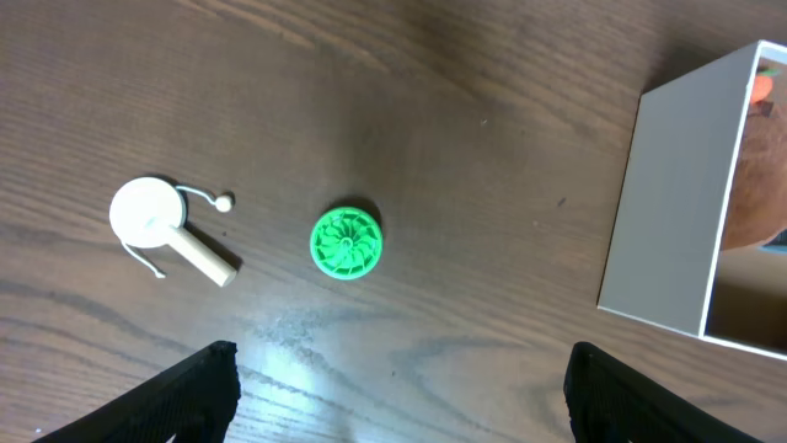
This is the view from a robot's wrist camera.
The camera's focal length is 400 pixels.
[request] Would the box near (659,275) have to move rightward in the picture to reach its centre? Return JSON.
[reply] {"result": "no"}
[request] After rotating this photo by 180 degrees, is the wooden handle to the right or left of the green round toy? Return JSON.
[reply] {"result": "right"}
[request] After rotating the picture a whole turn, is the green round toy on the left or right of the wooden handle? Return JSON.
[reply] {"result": "right"}
